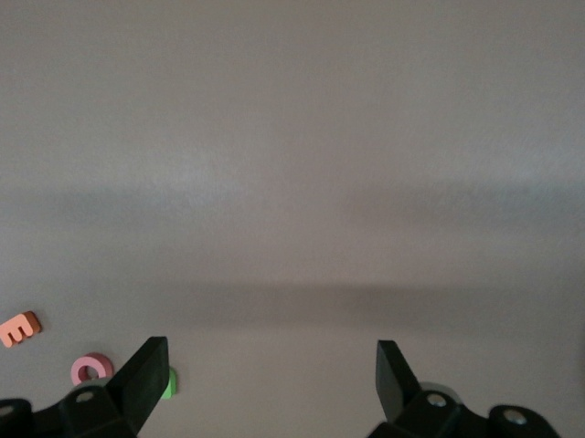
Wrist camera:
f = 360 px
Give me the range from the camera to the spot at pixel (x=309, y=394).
27.8 centimetres.
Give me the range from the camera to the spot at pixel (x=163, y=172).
27.7 centimetres.
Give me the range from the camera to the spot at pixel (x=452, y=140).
24.9 centimetres.
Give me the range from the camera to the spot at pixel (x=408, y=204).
25.7 centimetres.
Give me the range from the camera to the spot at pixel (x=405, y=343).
26.6 centimetres.
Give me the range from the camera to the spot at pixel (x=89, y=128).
28.1 centimetres.
